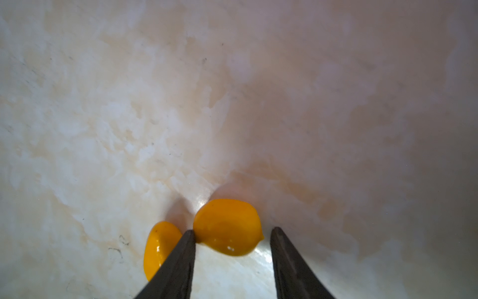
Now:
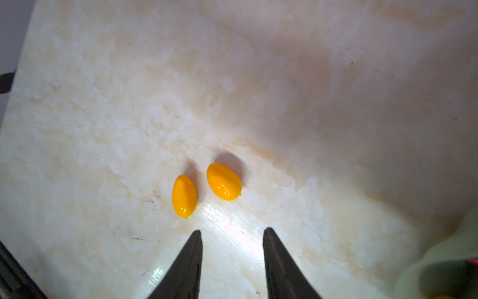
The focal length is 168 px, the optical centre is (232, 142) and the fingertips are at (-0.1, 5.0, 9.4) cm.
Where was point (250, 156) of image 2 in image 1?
[278, 195]
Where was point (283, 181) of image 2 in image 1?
[336, 242]
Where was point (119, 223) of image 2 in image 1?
[73, 275]
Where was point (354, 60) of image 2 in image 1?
out of view
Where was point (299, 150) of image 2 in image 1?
[370, 192]
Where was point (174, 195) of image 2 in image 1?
[146, 253]
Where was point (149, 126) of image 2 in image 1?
[109, 136]
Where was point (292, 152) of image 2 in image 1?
[356, 194]
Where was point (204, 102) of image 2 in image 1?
[198, 99]
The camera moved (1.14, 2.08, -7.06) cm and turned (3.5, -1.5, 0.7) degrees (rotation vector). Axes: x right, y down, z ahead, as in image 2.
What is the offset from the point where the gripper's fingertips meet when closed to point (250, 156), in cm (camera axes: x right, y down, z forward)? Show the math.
In image 1: (278, 195)
Lens distortion: small
With the camera's turn undone = (278, 195) rotated by (-3.5, 1.5, -0.7) degrees = (285, 206)
Shift in y = 206 − 156 = 50 px
Pixels from centre = 206 − 142 = 64 px
Depth = (focal length × move down − pixels from centre × move ahead) ÷ shift = (168 × 2.08 − 64 × (-7.06)) ÷ 50 = (349.44 − (-451.84)) ÷ 50 = 801.28 ÷ 50 = 16.0 cm
Right of the camera = (x − centre x) × depth ÷ focal length = (250 − 232) × 16.0 ÷ 168 = 1.7 cm
Down from the camera = (y − centre y) × depth ÷ focal length = (156 − 142) × 16.0 ÷ 168 = 1.3 cm
Offset = (right, down, depth) − fingertips = (1.7, 1.3, 16.0) − (-0.1, 5.0, 9.4) = (1.8, -3.7, 6.6) cm
If I closed now, would that point be between the fingertips? no
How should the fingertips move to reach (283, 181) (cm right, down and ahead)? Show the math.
In image 1: (336, 242)
Lens distortion: small
With the camera's turn undone = (336, 242) rotated by (-3.5, 1.5, -0.7) degrees = (348, 257)
Shift in y = 257 − 181 = 76 px
Pixels from centre = 257 − 142 = 115 px
Depth = (focal length × move down − pixels from centre × move ahead) ÷ shift = (168 × 2.08 − 115 × (-7.06)) ÷ 76 = (349.44 − (-811.9)) ÷ 76 = 1161.34 ÷ 76 = 15.3 cm
Right of the camera ≈ 4.7 cm
Down from the camera ≈ 3.3 cm
Offset = (right, down, depth) − fingertips = (4.7, 3.3, 15.3) − (-0.1, 5.0, 9.4) = (4.8, -1.7, 5.9) cm
If I closed now, would that point be between the fingertips? no
